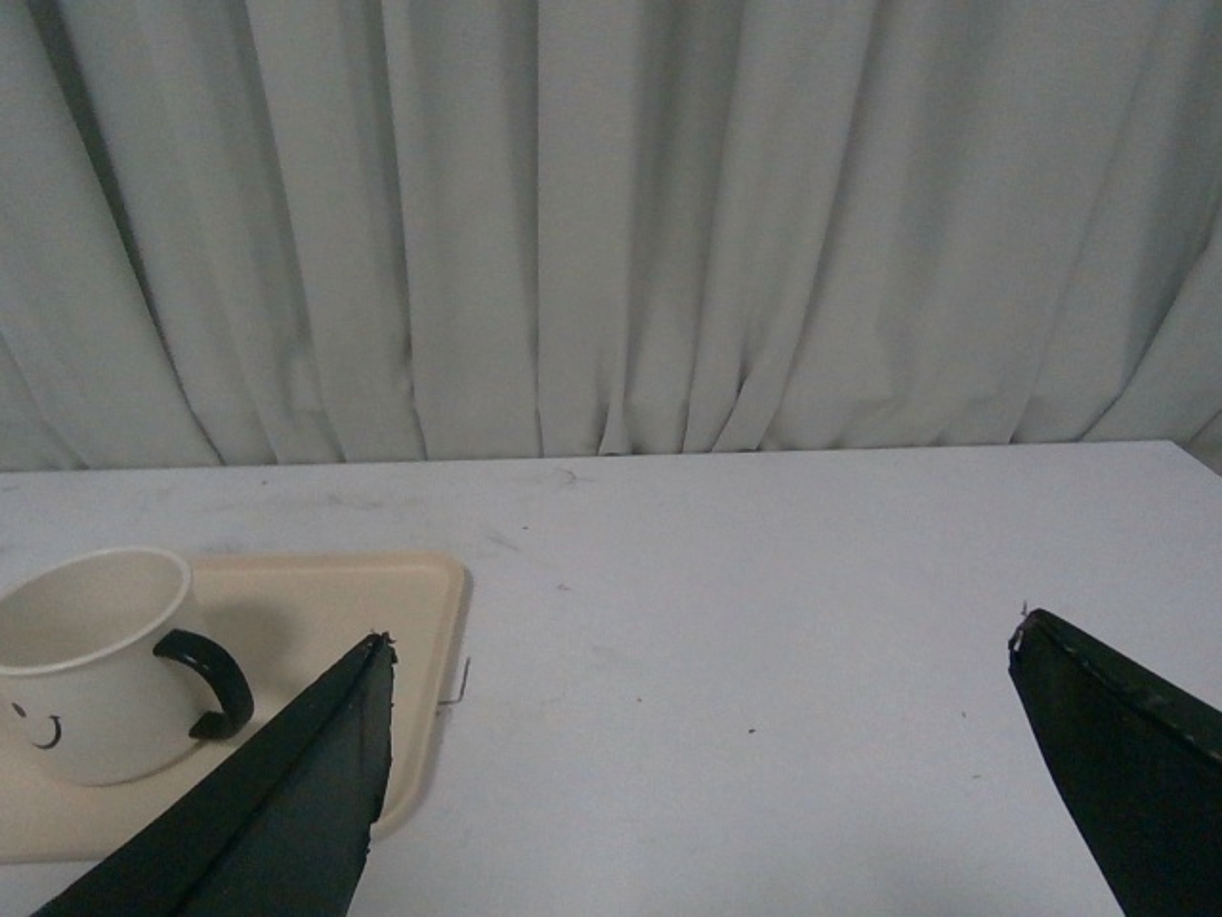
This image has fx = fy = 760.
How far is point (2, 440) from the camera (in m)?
0.64
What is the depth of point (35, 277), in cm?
53.9
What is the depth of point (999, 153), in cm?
51.5
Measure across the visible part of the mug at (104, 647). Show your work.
Real size ≈ 11.8 cm
Endpoints: (63, 565), (164, 766)
Size in pixels = √((164 - 63)² + (766 - 565)²) = 225 px
